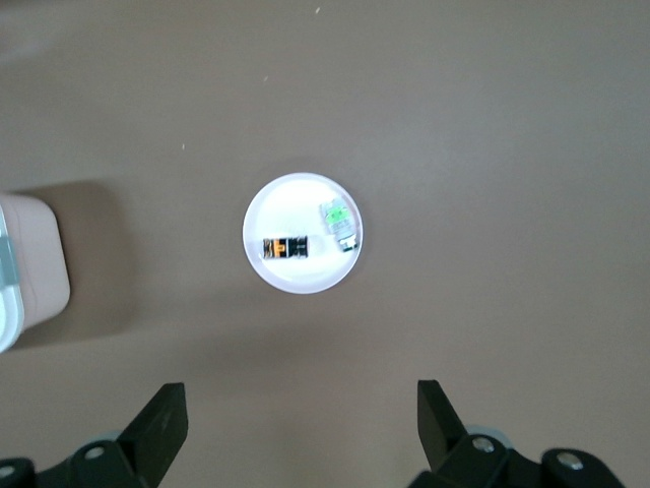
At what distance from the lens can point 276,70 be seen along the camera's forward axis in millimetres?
603

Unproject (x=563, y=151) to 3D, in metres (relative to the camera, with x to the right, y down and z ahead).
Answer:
(0.359, -0.142, 0.593)

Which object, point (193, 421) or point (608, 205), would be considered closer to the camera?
point (608, 205)

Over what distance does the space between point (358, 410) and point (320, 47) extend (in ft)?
1.89

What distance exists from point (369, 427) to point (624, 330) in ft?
1.41

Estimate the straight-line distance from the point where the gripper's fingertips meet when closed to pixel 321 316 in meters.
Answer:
0.47

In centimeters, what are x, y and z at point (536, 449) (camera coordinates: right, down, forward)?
(33.9, 33.0, 62.9)

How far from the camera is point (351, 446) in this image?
642mm

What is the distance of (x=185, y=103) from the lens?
0.61 meters

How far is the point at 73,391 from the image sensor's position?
0.66 m

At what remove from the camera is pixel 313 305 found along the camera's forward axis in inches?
24.71

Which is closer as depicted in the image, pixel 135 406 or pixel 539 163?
pixel 539 163

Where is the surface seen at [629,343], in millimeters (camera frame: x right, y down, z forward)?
(474, 153, 610)

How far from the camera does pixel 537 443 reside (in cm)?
62.8

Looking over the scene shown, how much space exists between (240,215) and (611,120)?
58.5 cm

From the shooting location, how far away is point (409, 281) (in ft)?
2.03

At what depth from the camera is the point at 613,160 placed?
591 millimetres

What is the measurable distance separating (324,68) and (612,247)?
0.52 metres

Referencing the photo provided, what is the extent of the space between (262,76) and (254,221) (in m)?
0.22

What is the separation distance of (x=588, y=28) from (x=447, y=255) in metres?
0.39

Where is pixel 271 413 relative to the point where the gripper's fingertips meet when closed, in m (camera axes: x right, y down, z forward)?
(-0.080, 0.216, 0.479)

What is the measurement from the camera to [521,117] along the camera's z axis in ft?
1.94

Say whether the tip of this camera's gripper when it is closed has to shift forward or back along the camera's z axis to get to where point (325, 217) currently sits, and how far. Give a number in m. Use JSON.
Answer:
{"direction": "forward", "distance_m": 0.450}

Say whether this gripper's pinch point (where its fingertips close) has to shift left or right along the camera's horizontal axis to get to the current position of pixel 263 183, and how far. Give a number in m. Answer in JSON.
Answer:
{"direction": "left", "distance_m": 0.089}

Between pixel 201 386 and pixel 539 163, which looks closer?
pixel 539 163
